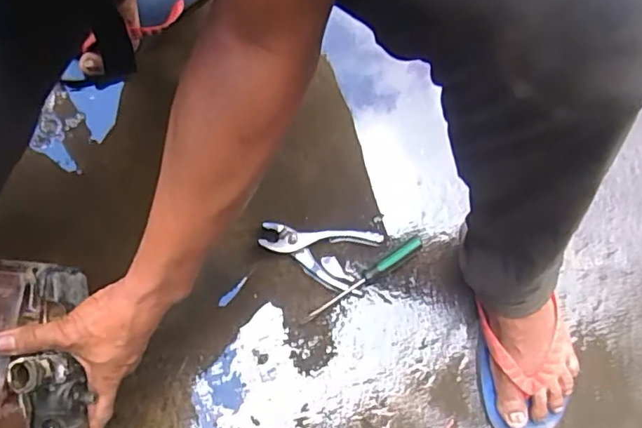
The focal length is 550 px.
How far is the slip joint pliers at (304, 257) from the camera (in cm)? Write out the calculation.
Edges: (259, 231), (384, 242)
Actual size across the line of sight ≈ 15.6 cm
Size in pixels = √((384 - 259)² + (242 - 231)²) = 125 px
Depth = focal length × actual size / size in pixels = 550 × 15.6 / 125 = 68.6 cm
